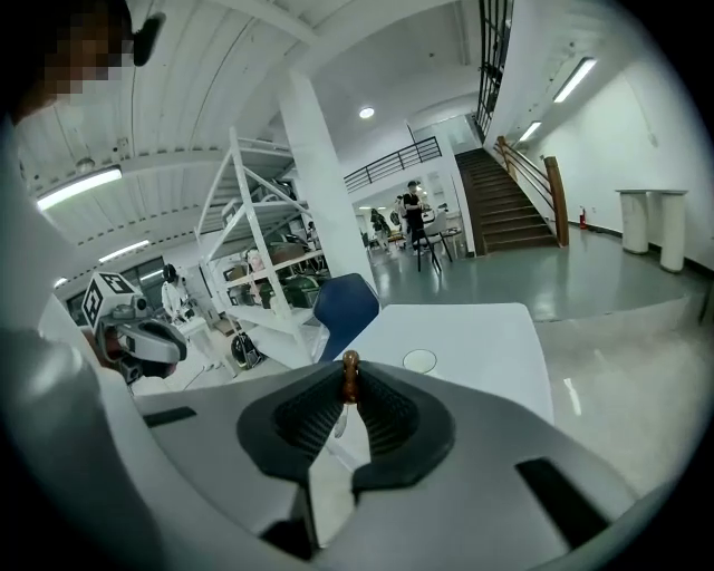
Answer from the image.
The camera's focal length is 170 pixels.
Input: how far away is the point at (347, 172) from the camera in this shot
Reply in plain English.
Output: 20.6 ft or so.
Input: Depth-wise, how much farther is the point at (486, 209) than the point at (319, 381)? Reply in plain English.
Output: 8.3 ft.
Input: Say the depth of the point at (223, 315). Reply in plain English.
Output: The camera is 14.1 ft from the point at (223, 315).
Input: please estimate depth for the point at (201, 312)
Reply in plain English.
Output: Looks like 12.6 ft.
